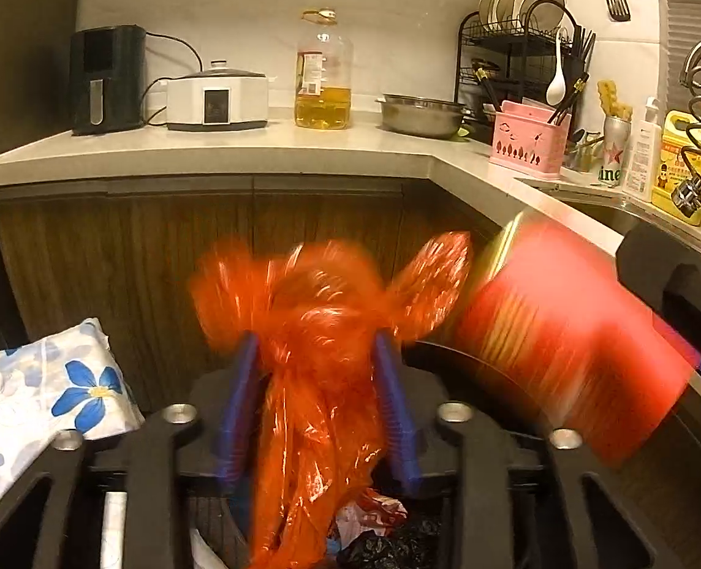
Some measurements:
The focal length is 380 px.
the spot at [22, 366] range from camera: 11.8 inches
depth to the spot at [119, 234]: 25.4 inches
the spot at [120, 350] camera depth: 30.3 inches
the spot at [153, 247] → the spot at [116, 71] length: 20.9 inches
estimated depth of the spot at [116, 71]: 28.8 inches
estimated depth of the spot at [153, 247]: 26.5 inches
viewer distance to the spot at [86, 95]: 27.2 inches
camera range to the spot at [535, 213]: 16.2 inches
